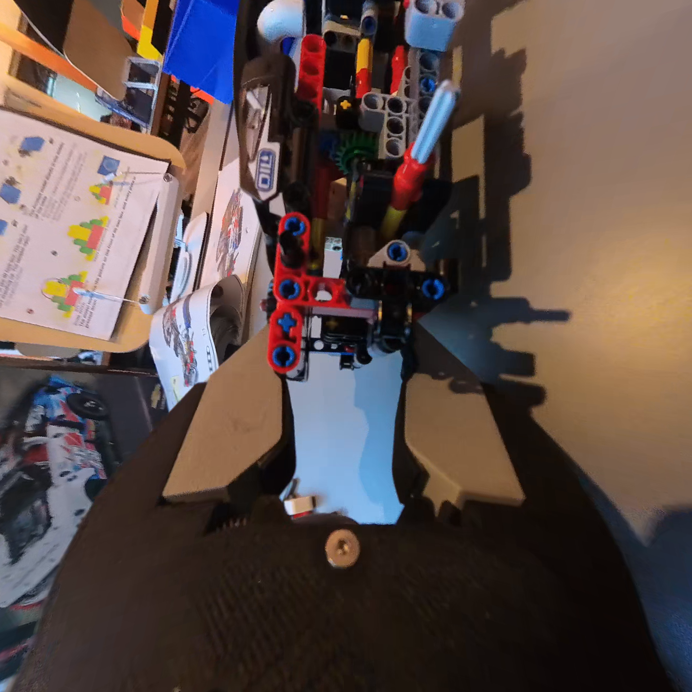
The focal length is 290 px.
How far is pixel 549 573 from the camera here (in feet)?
0.163

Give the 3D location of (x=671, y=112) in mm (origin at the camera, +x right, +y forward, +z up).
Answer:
(108, 97, 78)

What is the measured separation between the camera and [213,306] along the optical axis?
30.4 centimetres

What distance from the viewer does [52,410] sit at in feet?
1.376

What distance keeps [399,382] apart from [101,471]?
1.809 feet

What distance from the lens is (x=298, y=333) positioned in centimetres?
8.2

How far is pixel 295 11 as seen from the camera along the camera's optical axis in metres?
0.095

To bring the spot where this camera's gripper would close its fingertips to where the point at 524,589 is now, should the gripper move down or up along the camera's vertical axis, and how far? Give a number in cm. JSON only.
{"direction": "down", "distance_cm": 5.3}

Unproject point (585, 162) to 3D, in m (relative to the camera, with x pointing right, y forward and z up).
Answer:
(0.093, 0.112, 0.071)

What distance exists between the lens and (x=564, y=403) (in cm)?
10.6

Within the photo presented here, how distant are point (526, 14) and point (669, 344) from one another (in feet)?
0.548

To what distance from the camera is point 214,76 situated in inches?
17.80

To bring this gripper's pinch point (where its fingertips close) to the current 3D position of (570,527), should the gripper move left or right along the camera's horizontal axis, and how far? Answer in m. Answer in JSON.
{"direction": "right", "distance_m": 0.044}

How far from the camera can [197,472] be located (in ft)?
0.216

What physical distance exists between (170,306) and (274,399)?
14.47 inches

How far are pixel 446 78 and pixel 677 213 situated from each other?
144mm

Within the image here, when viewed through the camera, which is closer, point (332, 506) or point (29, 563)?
point (332, 506)

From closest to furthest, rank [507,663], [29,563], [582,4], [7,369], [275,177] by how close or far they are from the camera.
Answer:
[507,663] → [275,177] → [582,4] → [7,369] → [29,563]

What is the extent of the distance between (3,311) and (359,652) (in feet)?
1.900

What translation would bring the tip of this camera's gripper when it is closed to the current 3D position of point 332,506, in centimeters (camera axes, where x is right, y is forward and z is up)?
(-0.8, 3.2, -11.7)

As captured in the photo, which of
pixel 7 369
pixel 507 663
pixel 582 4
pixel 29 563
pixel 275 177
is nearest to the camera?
pixel 507 663

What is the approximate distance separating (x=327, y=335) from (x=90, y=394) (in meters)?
0.516

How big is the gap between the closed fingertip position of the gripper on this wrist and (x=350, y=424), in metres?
0.072

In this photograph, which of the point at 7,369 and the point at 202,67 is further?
the point at 202,67

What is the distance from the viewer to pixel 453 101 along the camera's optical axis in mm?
70

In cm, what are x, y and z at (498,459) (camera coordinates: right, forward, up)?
(3.6, 6.9, -2.7)

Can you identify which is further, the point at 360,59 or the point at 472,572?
the point at 360,59
